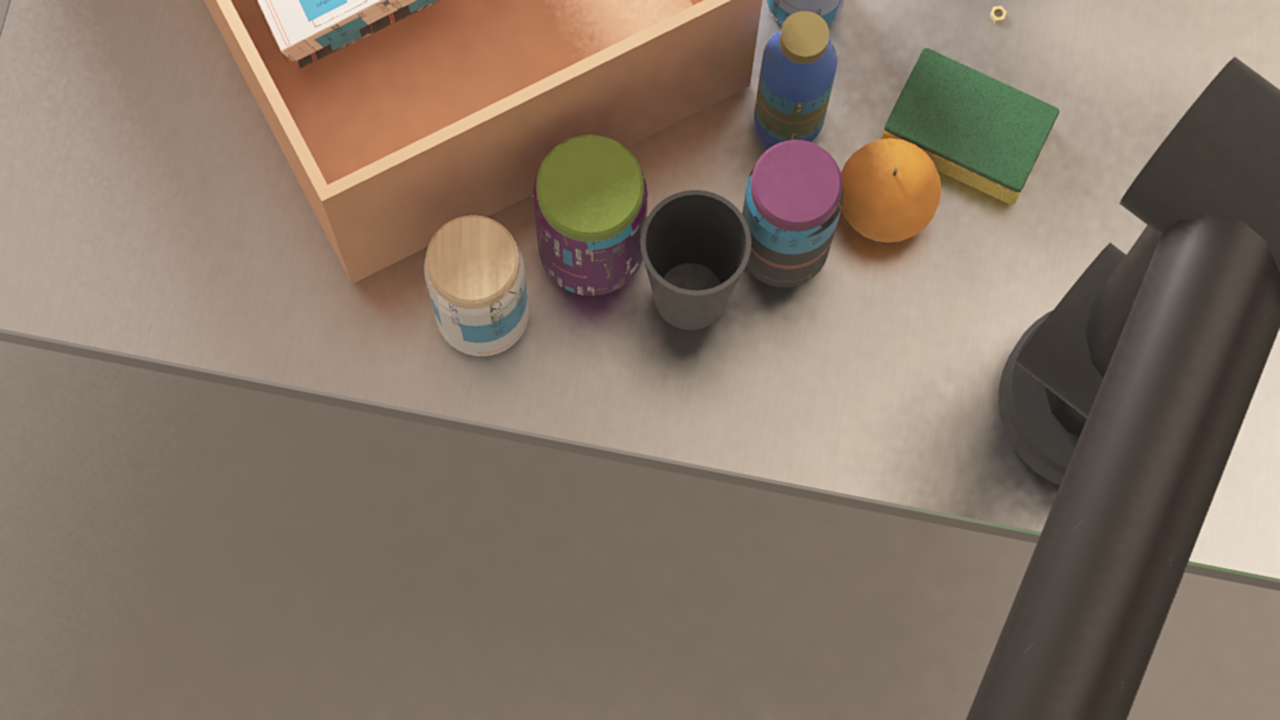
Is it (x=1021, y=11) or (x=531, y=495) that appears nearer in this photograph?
(x=1021, y=11)

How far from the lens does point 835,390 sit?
1584 millimetres

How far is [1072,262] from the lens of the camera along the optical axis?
5.277ft

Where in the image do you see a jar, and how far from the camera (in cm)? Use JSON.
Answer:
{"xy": [590, 214], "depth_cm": 148.2}

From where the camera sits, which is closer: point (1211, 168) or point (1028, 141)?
point (1211, 168)

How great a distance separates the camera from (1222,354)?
3.842 ft

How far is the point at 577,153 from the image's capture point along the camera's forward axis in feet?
4.90

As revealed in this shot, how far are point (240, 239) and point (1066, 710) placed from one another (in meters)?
0.70

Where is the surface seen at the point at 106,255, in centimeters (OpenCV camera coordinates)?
(-35.3, -6.9, 160.3)

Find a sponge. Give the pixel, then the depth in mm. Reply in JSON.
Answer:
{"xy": [971, 125], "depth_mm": 1599}

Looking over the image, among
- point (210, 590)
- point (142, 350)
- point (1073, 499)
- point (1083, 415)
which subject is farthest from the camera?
point (210, 590)

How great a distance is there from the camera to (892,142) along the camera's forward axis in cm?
157.3

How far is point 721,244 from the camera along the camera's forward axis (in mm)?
1551

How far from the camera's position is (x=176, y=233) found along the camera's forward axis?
160.8 centimetres

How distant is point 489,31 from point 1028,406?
44.3 centimetres

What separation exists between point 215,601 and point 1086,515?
4.485ft

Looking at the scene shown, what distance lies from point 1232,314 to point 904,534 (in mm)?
1230

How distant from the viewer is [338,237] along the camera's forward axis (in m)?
1.51

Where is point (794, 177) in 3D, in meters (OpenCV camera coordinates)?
(0.095, -0.112, 1.485)
